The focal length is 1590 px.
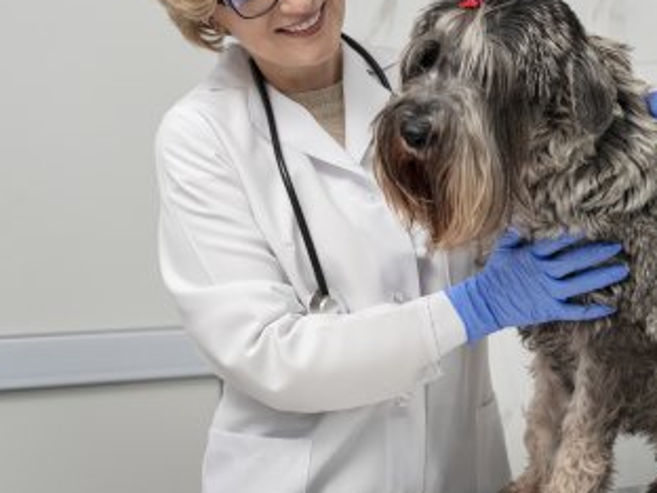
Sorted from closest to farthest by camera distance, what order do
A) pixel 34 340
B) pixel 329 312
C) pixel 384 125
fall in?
pixel 384 125 < pixel 329 312 < pixel 34 340

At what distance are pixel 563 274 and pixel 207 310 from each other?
535 millimetres

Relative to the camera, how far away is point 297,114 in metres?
2.40

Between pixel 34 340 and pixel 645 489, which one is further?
pixel 34 340

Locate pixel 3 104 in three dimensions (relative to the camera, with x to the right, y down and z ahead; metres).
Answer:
(-0.69, -0.30, 3.43)

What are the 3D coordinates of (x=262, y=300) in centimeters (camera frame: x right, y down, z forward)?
(-9, 7, 218)

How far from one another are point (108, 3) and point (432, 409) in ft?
5.06

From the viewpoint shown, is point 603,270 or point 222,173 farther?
point 222,173

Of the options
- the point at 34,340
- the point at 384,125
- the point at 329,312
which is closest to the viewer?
the point at 384,125

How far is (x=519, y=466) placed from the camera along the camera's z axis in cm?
315

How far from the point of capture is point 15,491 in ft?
11.4

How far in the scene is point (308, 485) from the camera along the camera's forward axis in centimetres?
233

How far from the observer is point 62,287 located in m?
3.51

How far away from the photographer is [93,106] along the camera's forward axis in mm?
3555

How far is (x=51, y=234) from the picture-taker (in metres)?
3.50

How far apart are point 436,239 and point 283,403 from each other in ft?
1.37

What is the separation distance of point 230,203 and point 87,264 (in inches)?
51.9

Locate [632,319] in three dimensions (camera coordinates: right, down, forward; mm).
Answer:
(375, 90, 1947)

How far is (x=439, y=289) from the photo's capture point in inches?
94.2

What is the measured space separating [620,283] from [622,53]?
0.29 metres

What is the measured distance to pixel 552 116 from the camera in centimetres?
188

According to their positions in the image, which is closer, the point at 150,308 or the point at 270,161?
the point at 270,161

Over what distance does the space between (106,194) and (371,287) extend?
4.50ft
